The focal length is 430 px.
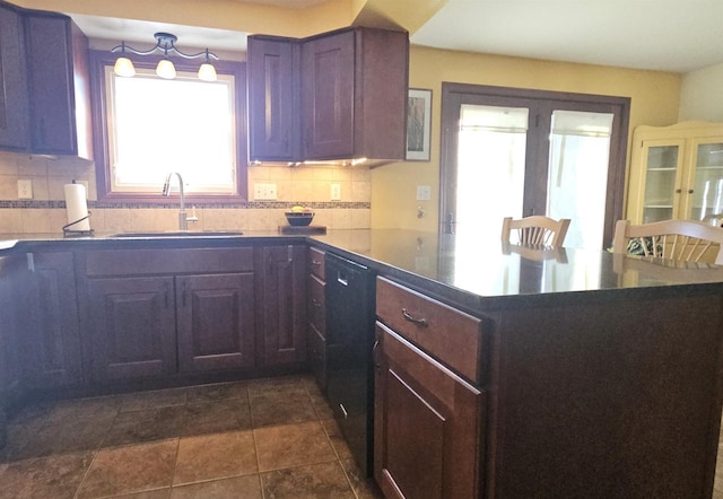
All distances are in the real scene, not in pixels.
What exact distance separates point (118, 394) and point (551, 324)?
233 centimetres

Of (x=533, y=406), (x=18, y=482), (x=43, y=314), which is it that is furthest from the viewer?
(x=43, y=314)

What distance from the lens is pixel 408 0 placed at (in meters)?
2.17

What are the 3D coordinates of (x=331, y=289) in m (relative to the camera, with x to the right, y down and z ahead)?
(-0.13, 0.18, 1.88)

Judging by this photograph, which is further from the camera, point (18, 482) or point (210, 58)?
point (210, 58)

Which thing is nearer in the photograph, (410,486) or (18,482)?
(410,486)

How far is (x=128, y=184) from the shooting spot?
2762mm

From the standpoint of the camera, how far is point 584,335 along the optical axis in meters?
0.89

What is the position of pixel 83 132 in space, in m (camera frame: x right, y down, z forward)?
(-1.62, -0.68, 2.49)

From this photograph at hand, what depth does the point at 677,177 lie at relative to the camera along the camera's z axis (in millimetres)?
3623

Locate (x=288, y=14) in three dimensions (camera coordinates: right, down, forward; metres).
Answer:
(-0.44, -1.44, 2.61)

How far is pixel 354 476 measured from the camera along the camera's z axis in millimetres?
1620

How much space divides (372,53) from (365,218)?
1.13 metres

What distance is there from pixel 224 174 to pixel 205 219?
336 millimetres

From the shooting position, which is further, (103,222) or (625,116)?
(625,116)

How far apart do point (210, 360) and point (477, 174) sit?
2441mm

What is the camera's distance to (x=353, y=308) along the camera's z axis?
1577 millimetres

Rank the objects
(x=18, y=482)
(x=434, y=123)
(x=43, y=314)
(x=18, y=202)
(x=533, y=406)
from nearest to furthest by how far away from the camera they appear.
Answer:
(x=533, y=406) → (x=18, y=482) → (x=43, y=314) → (x=18, y=202) → (x=434, y=123)

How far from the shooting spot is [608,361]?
91 centimetres

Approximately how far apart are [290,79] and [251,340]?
1.60 meters

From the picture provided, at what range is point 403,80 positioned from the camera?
2592 millimetres

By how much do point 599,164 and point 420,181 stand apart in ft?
5.50

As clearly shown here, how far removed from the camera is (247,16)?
8.29 ft
